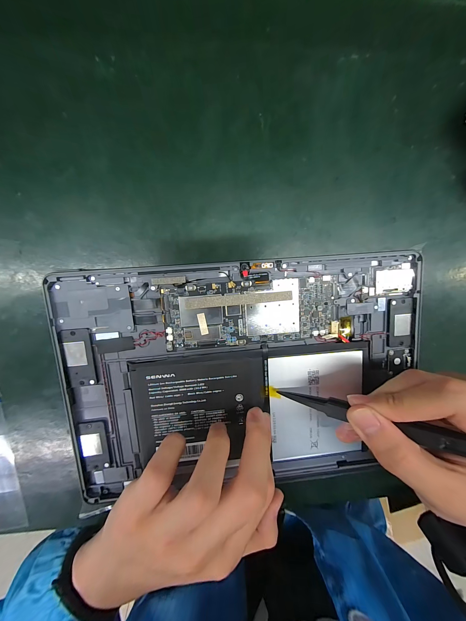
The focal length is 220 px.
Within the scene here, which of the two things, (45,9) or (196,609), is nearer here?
(45,9)

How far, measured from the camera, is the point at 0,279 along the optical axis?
0.154m

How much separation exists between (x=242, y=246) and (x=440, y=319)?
0.177 meters

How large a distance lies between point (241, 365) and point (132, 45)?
0.724 ft

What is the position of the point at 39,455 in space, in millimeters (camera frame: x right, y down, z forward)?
(-151, 114, 175)

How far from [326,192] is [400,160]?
6.2 cm

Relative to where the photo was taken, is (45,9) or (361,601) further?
(361,601)

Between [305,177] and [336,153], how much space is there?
0.092ft

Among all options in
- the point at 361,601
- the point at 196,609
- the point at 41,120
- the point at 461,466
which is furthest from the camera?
the point at 196,609

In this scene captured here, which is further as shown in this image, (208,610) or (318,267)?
(208,610)

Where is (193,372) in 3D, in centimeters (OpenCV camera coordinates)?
(-2.8, 4.4, 16.0)

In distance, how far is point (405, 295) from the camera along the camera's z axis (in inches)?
6.52

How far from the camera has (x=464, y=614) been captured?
0.187 m

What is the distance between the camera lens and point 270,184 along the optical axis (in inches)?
6.36

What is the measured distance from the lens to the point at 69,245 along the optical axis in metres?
0.155

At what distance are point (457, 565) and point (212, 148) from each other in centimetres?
33.9

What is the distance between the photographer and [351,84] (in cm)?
15.5

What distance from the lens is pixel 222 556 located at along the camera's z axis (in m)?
0.121

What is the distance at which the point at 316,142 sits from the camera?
0.522 ft

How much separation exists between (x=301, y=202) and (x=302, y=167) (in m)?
0.024

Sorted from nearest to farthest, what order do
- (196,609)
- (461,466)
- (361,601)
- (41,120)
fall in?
(461,466)
(41,120)
(361,601)
(196,609)

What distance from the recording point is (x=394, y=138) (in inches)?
6.49

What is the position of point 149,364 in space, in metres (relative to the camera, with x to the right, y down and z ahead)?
(-0.059, 0.038, 0.157)
